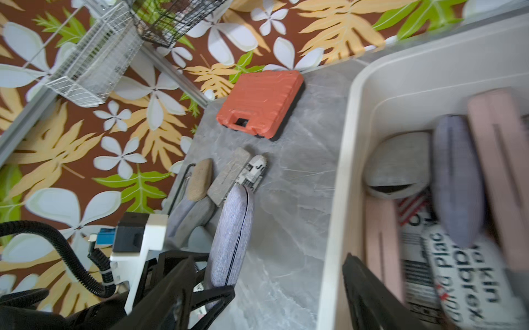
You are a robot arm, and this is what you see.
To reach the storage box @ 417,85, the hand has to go right.
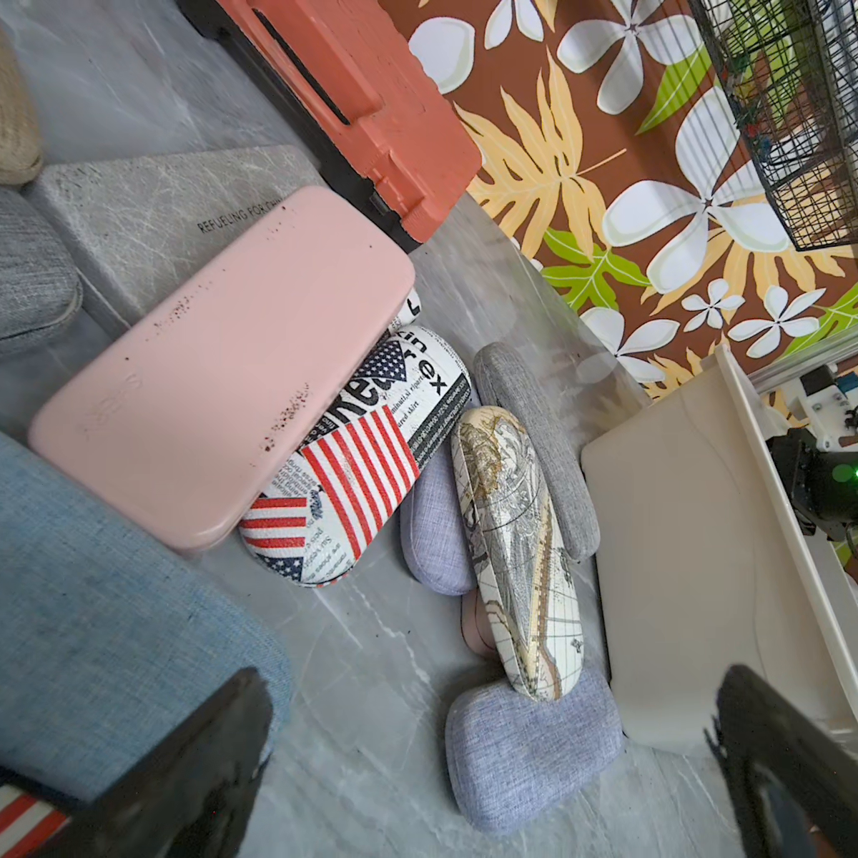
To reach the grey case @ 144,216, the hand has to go left.
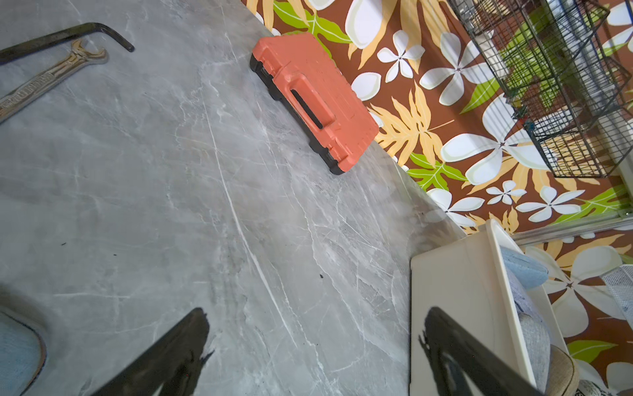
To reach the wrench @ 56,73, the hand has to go left.
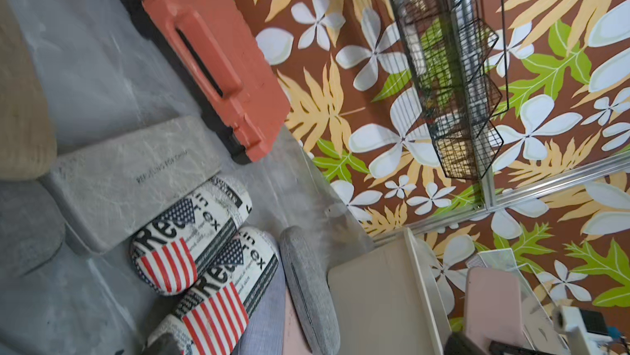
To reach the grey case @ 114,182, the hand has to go left.
